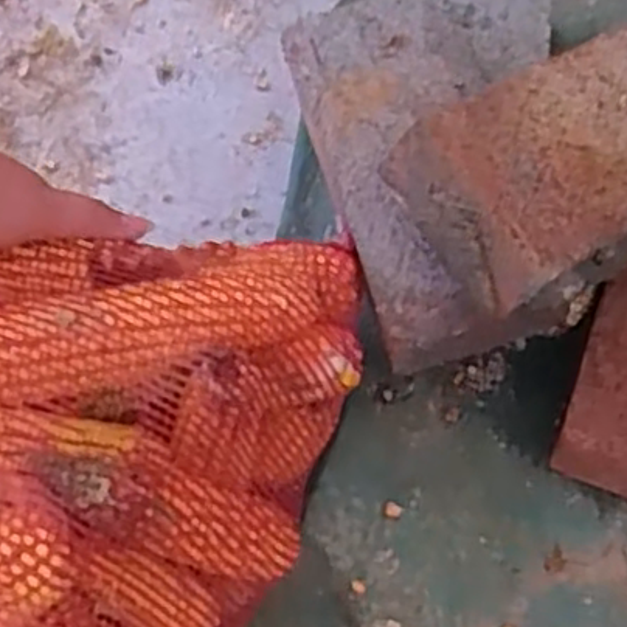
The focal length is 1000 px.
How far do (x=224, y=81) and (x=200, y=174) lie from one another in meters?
0.09

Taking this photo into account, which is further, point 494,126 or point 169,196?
point 169,196

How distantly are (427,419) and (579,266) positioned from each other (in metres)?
0.18

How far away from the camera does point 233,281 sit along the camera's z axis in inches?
21.72

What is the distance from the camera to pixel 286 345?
0.56 meters

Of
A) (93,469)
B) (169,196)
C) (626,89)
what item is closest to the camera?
(93,469)

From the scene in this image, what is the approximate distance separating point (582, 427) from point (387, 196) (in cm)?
17.8

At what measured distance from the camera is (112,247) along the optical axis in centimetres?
56.8

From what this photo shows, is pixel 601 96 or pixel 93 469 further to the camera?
pixel 601 96

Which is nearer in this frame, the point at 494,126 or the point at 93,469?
the point at 93,469

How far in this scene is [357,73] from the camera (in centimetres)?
63.0

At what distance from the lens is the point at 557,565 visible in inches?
24.31

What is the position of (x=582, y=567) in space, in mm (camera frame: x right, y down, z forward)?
(170, 160, 616)

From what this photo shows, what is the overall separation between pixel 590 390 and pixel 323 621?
22.6 cm

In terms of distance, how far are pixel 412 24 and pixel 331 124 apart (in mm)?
89

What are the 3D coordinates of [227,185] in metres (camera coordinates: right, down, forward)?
(-0.069, -0.104, 0.828)

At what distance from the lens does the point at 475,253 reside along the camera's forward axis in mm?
513

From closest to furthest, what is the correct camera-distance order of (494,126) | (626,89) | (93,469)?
(93,469), (494,126), (626,89)

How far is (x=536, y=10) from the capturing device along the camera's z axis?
68.6cm

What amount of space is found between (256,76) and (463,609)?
479mm

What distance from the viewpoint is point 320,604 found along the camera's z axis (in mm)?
636

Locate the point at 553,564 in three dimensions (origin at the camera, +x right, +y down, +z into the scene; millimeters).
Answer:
(151, 158, 618)

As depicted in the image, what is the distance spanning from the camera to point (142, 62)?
87.5cm
